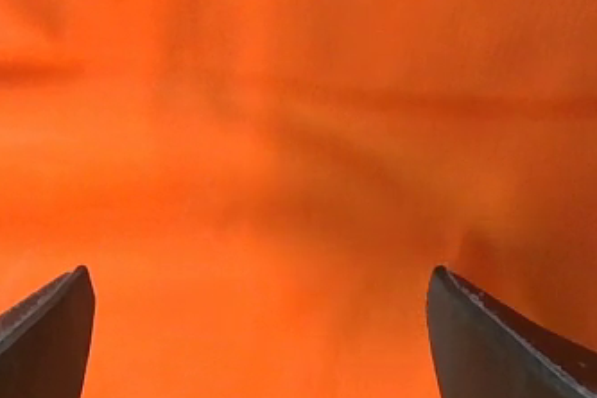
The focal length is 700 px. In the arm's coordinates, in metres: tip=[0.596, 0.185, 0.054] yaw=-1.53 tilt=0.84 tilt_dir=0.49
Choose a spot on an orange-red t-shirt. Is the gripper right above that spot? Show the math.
Orange-red t-shirt: pixel (316, 34)
Going straight down, the gripper lands at: (310, 262)
Gap right in the picture: about 0.001 m
Gap up in the picture: about 0.056 m
Picture right, in the arm's axes = (cos(yaw), sin(yaw)) = (cos(-1.53), sin(-1.53)) = (0.041, -0.999)
Picture up, in the arm's axes = (-sin(yaw), cos(yaw)) = (0.999, 0.041)
Move = gap right * picture right + gap up * picture up = 0.001 * (0.041, -0.999) + 0.056 * (0.999, 0.041) = (0.056, 0.001) m
New position = tip + move = (0.596, 0.185) + (0.056, 0.001) = (0.652, 0.186) m
Distance to move = sqrt(0.056^2 + 0.001^2) = 0.056 m
Lined up (within 0.02 m)? 0.056 >= 0.02, so no
